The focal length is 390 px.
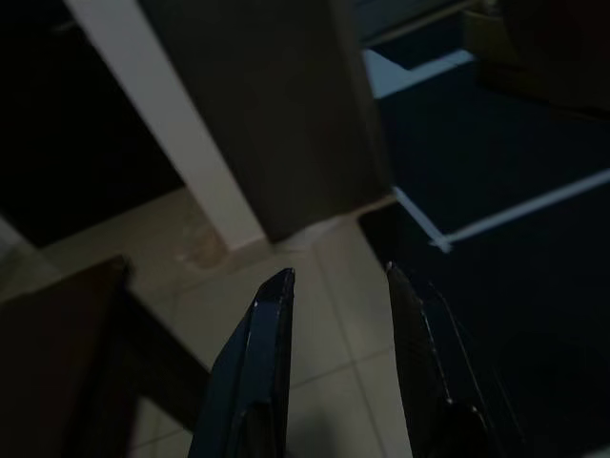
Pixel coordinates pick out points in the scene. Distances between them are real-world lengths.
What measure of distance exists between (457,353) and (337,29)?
1.07m

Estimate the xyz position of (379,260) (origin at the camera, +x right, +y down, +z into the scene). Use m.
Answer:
(0.206, 0.094, 1.121)

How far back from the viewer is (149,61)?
3.287 feet

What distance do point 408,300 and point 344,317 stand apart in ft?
3.14

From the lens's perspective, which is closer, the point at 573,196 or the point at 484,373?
the point at 484,373

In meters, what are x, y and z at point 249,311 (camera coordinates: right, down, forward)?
(-0.014, 0.019, 0.089)

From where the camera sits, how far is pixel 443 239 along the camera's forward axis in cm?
109.7

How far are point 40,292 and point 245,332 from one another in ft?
1.07

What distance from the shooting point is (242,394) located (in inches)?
2.64

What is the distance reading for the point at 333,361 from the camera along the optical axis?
36.89 inches

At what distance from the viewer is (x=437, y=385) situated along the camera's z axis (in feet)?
0.23

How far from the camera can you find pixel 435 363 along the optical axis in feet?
0.24

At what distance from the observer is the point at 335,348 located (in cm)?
95.9

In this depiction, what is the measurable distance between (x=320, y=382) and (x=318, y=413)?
71mm

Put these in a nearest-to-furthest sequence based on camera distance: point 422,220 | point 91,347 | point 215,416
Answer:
point 215,416
point 91,347
point 422,220

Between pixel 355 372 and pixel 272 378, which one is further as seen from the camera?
pixel 355 372

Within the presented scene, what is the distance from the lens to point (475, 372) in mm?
69

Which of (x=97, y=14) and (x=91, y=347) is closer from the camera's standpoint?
(x=91, y=347)

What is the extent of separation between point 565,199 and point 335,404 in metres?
0.80

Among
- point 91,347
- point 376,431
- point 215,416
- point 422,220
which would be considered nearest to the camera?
point 215,416

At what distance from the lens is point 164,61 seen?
1.01 meters

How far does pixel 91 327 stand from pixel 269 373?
0.807 feet

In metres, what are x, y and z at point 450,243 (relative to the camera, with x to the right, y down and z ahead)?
(0.393, 0.043, 1.075)
